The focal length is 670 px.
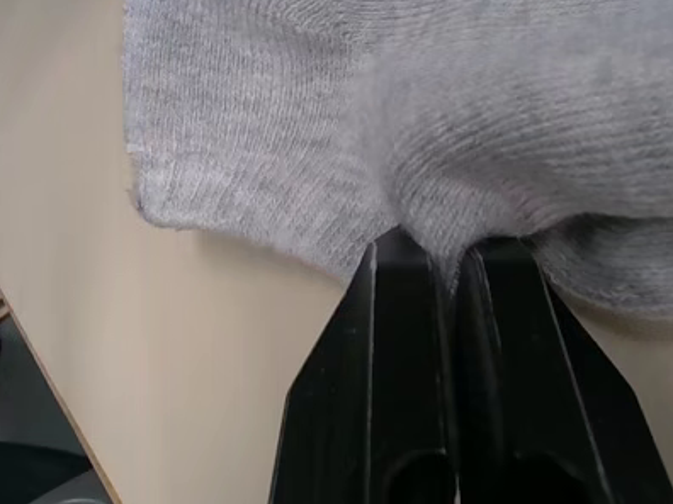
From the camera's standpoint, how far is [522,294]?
0.223ft

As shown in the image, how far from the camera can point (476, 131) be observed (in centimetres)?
7.3

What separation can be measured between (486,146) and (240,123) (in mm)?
47

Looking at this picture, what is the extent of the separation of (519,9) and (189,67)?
5.2 centimetres

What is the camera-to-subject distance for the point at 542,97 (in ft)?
0.223

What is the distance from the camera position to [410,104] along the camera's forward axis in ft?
0.275

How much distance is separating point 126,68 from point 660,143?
0.082 meters

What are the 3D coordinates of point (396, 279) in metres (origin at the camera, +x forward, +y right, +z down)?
(0.073, 0.007, 0.003)

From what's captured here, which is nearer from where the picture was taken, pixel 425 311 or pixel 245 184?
pixel 425 311

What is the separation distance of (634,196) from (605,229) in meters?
0.011

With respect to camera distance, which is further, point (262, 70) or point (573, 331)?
point (262, 70)

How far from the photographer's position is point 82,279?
0.156m

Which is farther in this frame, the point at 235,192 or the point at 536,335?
the point at 235,192

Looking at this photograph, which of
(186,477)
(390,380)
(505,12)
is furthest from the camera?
(186,477)

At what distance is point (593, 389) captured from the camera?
0.061 meters

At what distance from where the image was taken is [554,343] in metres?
0.063

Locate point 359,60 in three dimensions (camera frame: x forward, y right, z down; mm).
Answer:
(100, 4, -29)

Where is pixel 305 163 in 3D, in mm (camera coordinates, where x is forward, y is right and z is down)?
(104, -5, -14)

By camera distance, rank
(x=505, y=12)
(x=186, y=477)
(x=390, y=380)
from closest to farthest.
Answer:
1. (x=390, y=380)
2. (x=505, y=12)
3. (x=186, y=477)

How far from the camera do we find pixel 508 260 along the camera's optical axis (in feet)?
0.239

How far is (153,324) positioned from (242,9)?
0.215ft

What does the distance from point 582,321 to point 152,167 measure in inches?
2.71

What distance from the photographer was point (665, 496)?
2.23 inches
